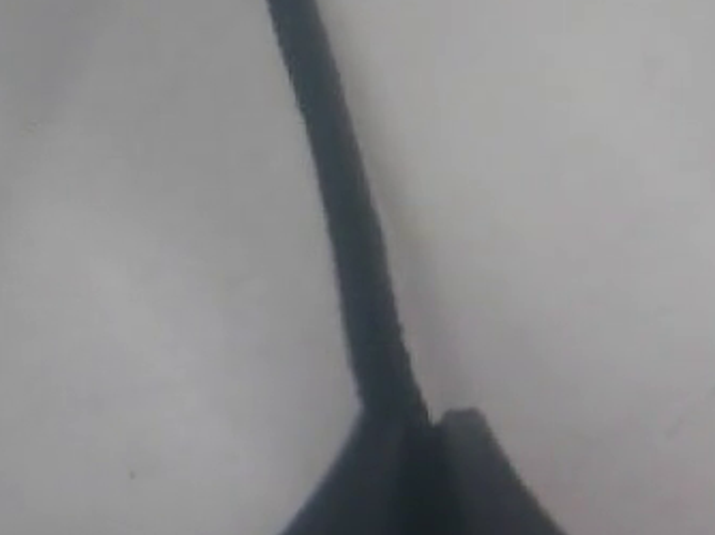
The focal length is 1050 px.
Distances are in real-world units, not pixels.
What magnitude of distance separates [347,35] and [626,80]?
0.166 ft

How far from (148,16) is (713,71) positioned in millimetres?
102

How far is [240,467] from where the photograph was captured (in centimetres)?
17.8

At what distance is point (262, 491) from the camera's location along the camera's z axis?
17.7cm

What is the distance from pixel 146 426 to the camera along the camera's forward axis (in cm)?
18.0

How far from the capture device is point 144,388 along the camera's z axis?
0.181 metres

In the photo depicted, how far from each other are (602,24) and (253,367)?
8.7cm

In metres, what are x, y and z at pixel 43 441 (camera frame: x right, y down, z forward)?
(-0.051, 0.029, 0.180)

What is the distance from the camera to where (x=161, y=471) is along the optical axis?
0.179 metres

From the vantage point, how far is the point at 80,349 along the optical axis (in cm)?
18.2

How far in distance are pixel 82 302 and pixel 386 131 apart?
0.060m

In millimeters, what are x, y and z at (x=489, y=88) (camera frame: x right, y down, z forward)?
(23, -32, 186)

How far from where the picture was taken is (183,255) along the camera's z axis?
184 mm

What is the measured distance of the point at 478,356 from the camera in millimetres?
179

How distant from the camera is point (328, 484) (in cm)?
9.8

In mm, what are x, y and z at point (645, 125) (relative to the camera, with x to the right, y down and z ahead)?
(51, -25, 183)

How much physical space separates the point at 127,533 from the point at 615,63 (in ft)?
0.380

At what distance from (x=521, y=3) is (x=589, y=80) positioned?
1.9cm
